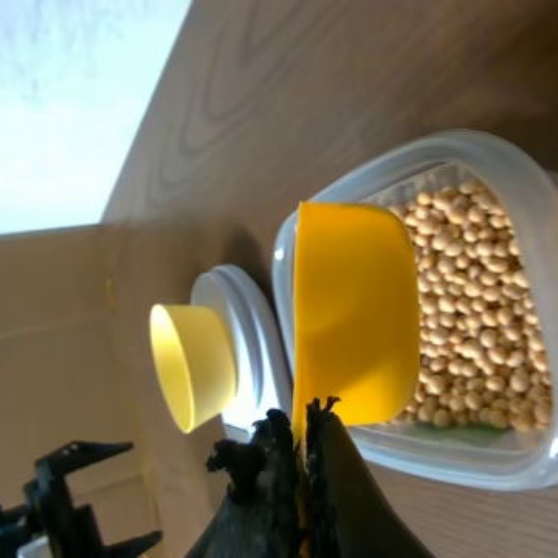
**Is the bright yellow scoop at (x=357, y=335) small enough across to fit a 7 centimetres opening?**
yes

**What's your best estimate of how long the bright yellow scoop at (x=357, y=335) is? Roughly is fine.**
about 6 centimetres

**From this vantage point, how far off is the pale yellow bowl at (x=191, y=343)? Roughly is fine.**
about 42 centimetres

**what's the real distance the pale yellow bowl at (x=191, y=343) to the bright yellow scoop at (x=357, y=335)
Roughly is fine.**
about 32 centimetres

